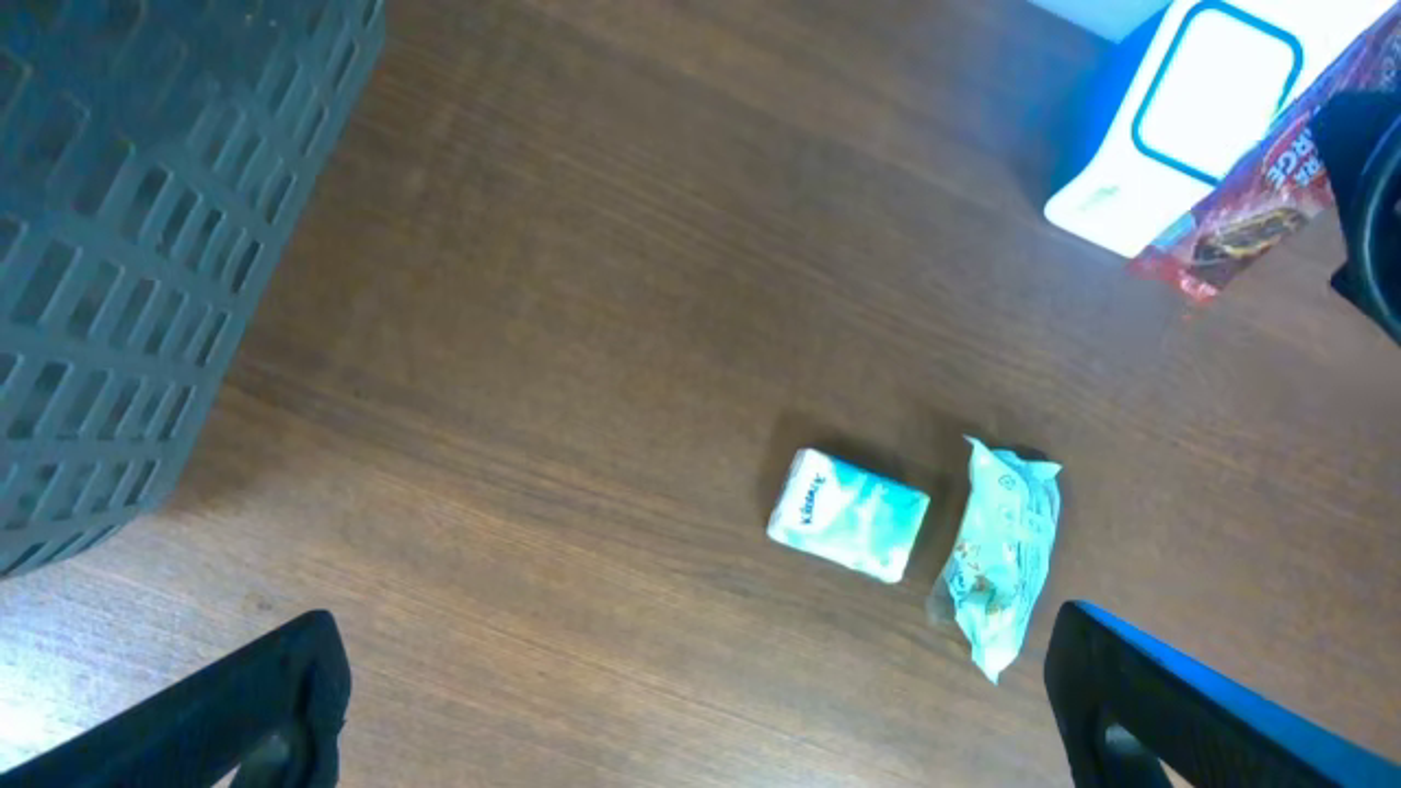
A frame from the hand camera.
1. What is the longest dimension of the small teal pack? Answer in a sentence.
From one end to the other, the small teal pack is roughly 77 millimeters.
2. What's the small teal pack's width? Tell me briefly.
The small teal pack measures 53 millimeters across.
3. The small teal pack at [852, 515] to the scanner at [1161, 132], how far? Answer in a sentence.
distance from the small teal pack to the scanner is roughly 275 millimeters
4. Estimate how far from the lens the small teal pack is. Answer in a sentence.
The camera is separated from the small teal pack by 384 millimeters.
